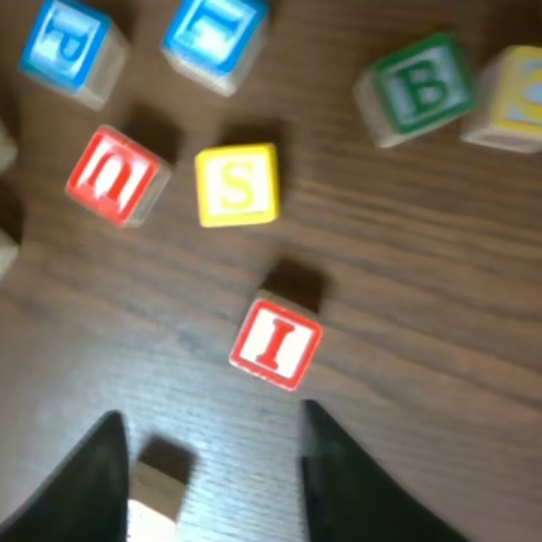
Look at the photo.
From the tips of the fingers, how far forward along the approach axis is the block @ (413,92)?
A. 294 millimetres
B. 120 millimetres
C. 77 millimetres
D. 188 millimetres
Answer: B
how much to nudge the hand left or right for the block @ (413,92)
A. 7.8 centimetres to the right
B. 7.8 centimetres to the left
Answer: A
